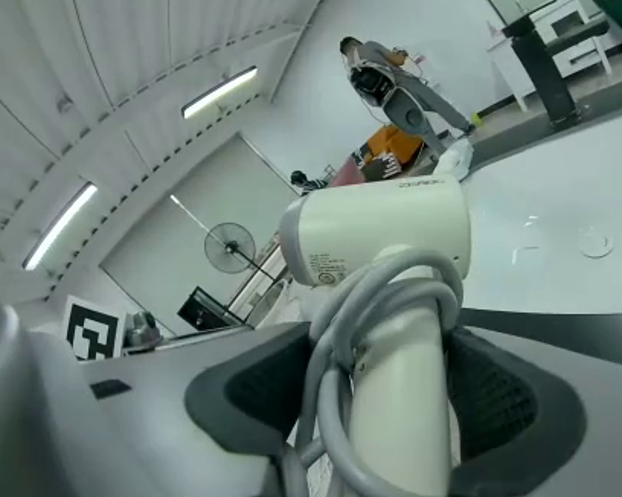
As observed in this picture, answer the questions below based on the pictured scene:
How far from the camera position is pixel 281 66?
3556 millimetres

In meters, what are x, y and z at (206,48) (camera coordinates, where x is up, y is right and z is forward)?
(2.215, -1.395, 2.142)

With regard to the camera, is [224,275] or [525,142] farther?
[224,275]

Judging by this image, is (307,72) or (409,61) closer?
(409,61)

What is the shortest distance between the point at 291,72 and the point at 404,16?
2398 millimetres

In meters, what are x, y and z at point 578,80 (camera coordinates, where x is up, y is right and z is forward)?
(1.525, 2.350, 0.818)

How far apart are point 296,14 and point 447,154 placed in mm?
3845

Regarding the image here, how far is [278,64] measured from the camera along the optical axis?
11.704 feet

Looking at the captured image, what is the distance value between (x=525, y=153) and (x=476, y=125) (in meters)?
2.77

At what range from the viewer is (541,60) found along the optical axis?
0.507 ft

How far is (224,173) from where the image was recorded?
4.47 meters

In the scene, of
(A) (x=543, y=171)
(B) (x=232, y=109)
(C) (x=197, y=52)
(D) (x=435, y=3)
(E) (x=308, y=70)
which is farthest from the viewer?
(B) (x=232, y=109)

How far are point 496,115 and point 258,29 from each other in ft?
10.92

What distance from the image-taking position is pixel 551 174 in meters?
0.20

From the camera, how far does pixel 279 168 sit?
470.8 centimetres

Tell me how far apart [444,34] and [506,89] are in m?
1.01

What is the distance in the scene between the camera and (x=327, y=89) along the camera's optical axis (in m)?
3.46

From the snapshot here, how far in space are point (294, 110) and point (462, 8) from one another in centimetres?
361.2

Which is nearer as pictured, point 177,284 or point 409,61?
point 409,61

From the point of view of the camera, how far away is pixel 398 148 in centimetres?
280.5

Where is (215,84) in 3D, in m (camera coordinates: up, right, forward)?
(2.343, -1.581, 3.018)

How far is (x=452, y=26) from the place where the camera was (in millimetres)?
1531

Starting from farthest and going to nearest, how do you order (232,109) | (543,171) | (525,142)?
(232,109), (525,142), (543,171)
